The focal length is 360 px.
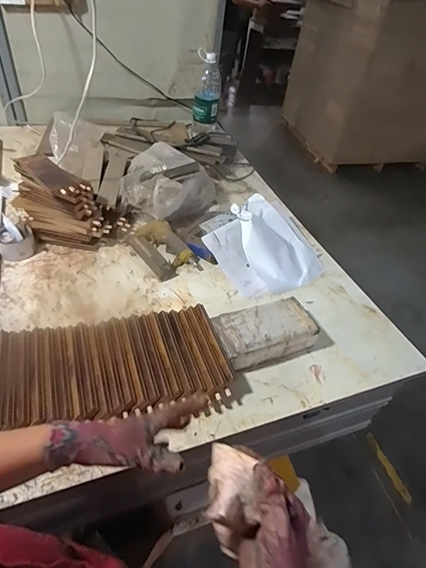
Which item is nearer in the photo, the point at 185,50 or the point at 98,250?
the point at 98,250

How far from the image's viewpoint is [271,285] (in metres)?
0.903

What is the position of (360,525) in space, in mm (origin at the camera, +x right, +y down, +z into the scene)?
(544, 884, 1410)

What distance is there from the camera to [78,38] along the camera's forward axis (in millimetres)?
1272

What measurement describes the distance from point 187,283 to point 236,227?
20.5 centimetres

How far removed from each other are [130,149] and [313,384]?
95.5 cm

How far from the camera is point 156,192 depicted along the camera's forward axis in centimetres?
95.4

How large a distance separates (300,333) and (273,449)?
0.322 m

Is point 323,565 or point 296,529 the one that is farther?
point 323,565

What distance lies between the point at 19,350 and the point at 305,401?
52.9 cm

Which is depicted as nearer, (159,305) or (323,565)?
(323,565)

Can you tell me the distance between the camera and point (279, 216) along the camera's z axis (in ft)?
3.268

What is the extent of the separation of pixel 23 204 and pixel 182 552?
1215 millimetres

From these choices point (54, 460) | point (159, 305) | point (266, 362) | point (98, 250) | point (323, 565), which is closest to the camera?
point (54, 460)

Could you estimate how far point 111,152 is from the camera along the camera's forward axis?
1.185 m

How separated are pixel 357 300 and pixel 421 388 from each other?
1.278m

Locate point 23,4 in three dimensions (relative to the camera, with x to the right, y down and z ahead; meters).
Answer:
(-0.647, -0.956, 1.122)

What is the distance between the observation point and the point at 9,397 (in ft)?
1.918

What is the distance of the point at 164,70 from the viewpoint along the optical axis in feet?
4.716

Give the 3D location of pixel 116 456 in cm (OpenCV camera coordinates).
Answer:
(-10.6, 18.6, 40.2)

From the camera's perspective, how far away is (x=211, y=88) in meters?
1.374

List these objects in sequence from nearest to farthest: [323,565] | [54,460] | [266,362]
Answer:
[54,460] < [323,565] < [266,362]

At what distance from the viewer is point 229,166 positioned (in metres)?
1.323
